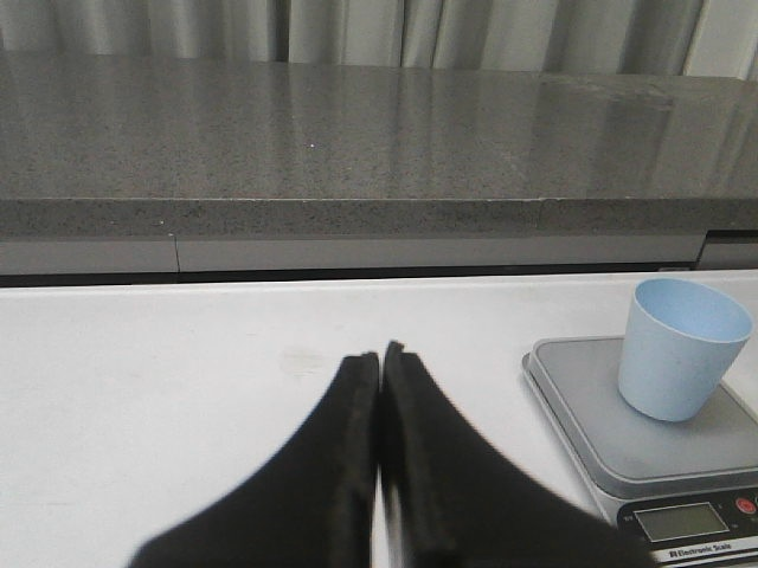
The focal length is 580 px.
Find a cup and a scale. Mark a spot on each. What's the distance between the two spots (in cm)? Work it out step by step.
Cup: at (680, 354), depth ≈ 37.0 cm
Scale: at (675, 484), depth ≈ 37.2 cm
Difference across the image ≈ 8.3 cm
Depth difference = 37.2 - 37.0 = 0.2 cm
Total distance = √(difference across the image² + depth difference²) = √(8.3² + 0.2²) = 8.3 cm
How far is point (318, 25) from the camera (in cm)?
107.2
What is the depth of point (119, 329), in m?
0.53
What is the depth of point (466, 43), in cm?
113.9
